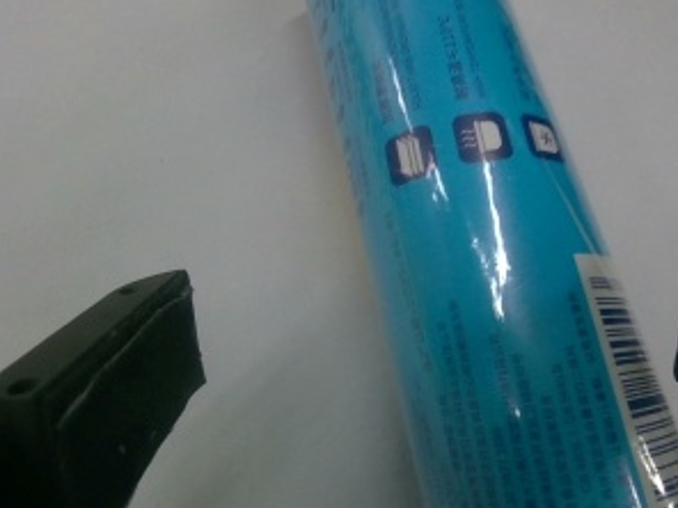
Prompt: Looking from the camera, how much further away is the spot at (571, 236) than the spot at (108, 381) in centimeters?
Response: 3.2

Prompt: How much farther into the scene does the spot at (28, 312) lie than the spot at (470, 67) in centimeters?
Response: 3.2

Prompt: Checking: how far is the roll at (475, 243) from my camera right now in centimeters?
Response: 10.1

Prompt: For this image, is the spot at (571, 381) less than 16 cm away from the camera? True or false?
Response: True

